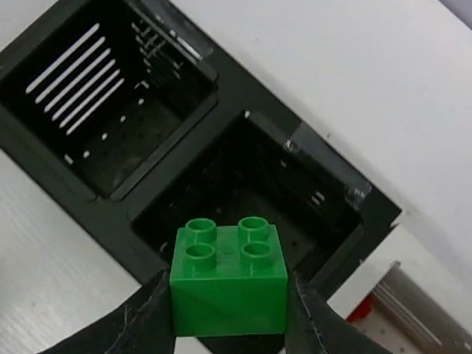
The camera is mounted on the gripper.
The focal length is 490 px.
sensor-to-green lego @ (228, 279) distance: 13 centimeters
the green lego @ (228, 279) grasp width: 3 centimeters
